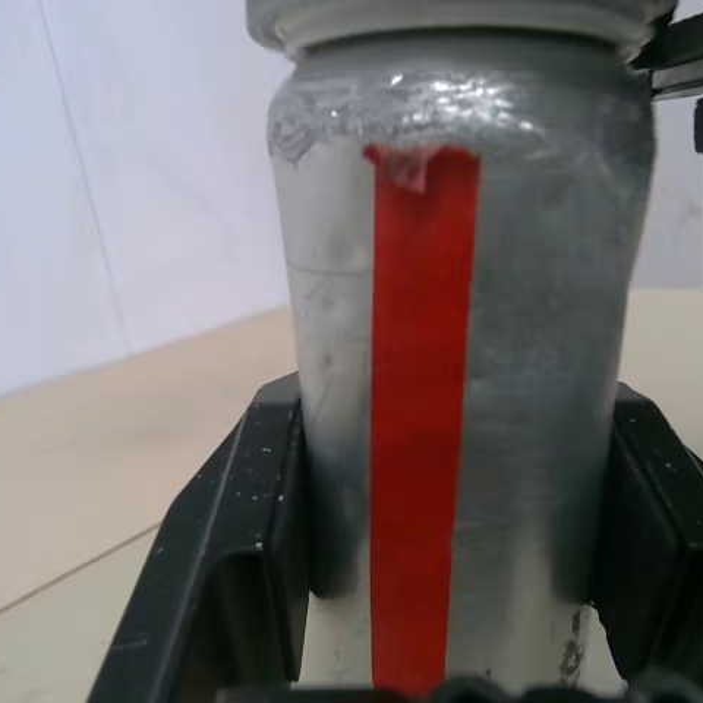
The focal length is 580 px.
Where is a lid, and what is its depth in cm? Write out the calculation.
Pixel: (290, 25)
Endpoints: (248, 27), (649, 27)
Apparent size = 649 - 248 = 401 px
Real size ≈ 4.3 cm
Depth = focal length · real size / apparent size = 580 · 4.3 / 401 = 6.2 cm
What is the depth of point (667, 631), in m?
0.062
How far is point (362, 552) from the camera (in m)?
0.069
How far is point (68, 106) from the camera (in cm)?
57.7
